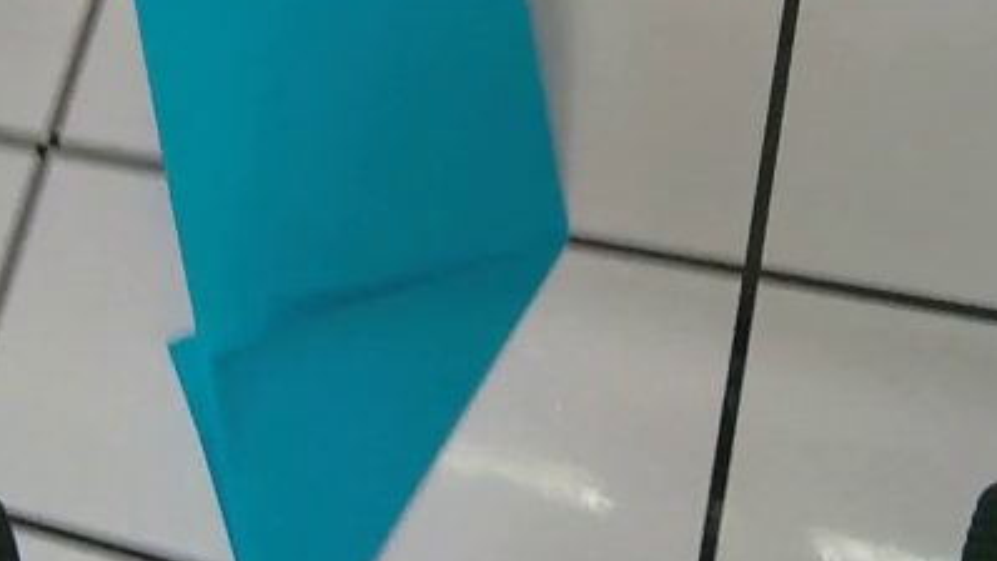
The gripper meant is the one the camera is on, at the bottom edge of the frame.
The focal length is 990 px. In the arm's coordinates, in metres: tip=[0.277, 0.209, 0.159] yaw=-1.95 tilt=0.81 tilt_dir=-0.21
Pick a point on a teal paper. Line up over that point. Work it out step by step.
Teal paper: pixel (344, 68)
Spot straight below the gripper: (599, 526)
Error right in the picture ~ -0.054 m
Error up in the picture ~ 0.108 m
Picture right, in the arm's axes = (cos(yaw), sin(yaw)) = (cos(-1.95), sin(-1.95)) = (-0.370, -0.929)
Picture up, in the arm's axes = (-sin(yaw), cos(yaw)) = (0.929, -0.370)
Move = error right * picture right + error up * picture up = -0.054 * (-0.370, -0.929) + 0.108 * (0.929, -0.370) = (0.120, 0.010) m
Target = tip + move = (0.277, 0.209) + (0.120, 0.010) = (0.397, 0.219) m
Distance to move = sqrt(0.120**2 + 0.010**2) = 0.120 m
Lined up before the move (within 0.02 m)? 0.120 >= 0.02, so no
